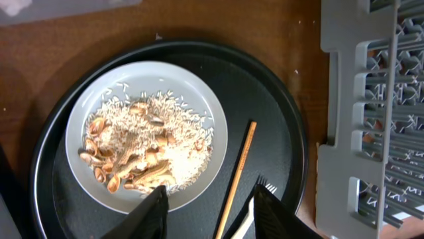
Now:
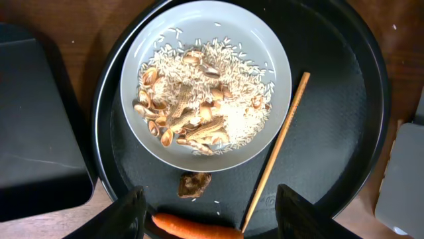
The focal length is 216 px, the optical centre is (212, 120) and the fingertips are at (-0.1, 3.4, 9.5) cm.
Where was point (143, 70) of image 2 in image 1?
[90, 120]
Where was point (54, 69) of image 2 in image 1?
out of view
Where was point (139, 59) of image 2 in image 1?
[86, 110]
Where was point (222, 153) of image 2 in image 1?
[169, 194]
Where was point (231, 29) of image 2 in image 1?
[173, 83]
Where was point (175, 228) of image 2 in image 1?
out of view
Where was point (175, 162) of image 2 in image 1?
[122, 207]
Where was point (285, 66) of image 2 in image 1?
[220, 113]
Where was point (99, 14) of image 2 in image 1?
[33, 82]
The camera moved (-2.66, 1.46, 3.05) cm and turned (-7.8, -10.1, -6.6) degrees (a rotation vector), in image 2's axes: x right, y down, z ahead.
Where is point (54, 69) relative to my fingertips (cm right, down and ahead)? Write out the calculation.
Same point in image 1: out of view, so can't triangulate
Depth by eye ≈ 22.9 cm
Right of the camera ≈ -17.0 cm
Down from the camera ≈ -5.5 cm
Offset = (right, down, depth) - fingertips = (-17.0, -5.5, 22.9) - (-0.1, 3.4, 9.5) = (-16.9, -8.9, 13.4) cm
Would the fingertips close on that exact spot? no
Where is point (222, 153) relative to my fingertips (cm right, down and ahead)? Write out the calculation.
Same point in image 1: (169, 194)
Lens distortion: small
With the camera's turn undone = (169, 194) rotated by (7.8, 10.1, 6.6) degrees = (202, 158)
Shift in x = 202 - 222 = -20 px
Pixels from centre = 202 - 212 = -10 px
Depth = (focal length × move right - pixels from centre × move ahead) / shift = (216 × (-2.66) - (-10) × 3.05) / (-20) = (-574.56 - (-30.5)) / (-20) = -544.06 / (-20) = 27.2 cm
Right of the camera = (x - centre x) × depth / focal length = (222 - 212) × 27.2 / 216 = 1.3 cm
Down from the camera = (y - centre y) × depth / focal length = (153 - 120) × 27.2 / 216 = 4.2 cm
Offset = (right, down, depth) - fingertips = (1.3, 4.2, 27.2) - (-0.1, 3.4, 9.5) = (1.4, 0.8, 17.7) cm
Would the fingertips close on that exact spot? no
